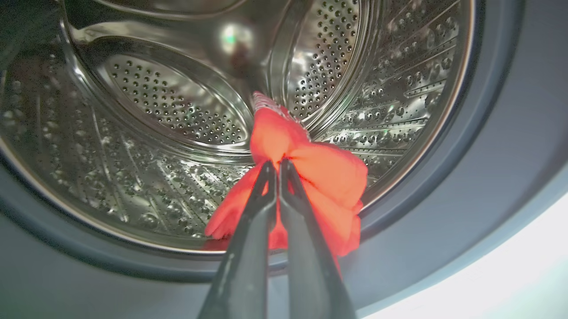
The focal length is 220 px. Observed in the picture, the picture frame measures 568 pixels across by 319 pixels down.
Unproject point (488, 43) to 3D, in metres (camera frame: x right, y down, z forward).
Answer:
(0.144, -0.077, 0.144)

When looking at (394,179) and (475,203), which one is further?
(394,179)

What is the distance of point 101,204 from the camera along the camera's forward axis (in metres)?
0.179

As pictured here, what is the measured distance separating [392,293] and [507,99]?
17.3cm

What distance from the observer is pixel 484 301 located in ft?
0.675

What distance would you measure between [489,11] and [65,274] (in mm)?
313

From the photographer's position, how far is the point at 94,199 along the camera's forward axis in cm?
17.6

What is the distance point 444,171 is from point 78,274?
29.0 centimetres

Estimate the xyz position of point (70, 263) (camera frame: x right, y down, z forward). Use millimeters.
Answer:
(-131, 69, 130)

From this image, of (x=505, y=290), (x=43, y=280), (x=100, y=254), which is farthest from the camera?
(x=505, y=290)

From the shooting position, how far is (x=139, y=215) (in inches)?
8.24

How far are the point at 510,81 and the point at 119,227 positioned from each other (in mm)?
310

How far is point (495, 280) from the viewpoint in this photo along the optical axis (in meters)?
0.199

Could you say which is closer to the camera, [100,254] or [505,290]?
[100,254]

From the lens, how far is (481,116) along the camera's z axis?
16.4 centimetres

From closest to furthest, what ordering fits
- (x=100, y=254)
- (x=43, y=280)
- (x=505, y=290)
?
(x=43, y=280)
(x=100, y=254)
(x=505, y=290)

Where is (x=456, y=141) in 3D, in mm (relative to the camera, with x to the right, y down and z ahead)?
(154, -10, 188)

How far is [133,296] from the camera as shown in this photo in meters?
0.154

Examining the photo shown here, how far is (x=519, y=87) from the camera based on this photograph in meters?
0.130

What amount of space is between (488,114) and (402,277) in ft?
0.492

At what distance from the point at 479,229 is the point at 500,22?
143 millimetres

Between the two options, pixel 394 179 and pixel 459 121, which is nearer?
pixel 459 121

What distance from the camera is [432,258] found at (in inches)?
7.11
